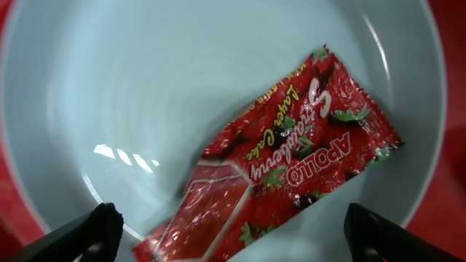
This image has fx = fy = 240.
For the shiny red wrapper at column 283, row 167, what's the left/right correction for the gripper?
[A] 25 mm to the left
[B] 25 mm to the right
B
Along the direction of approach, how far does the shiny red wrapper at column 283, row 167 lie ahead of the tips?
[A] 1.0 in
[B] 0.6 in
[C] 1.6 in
A
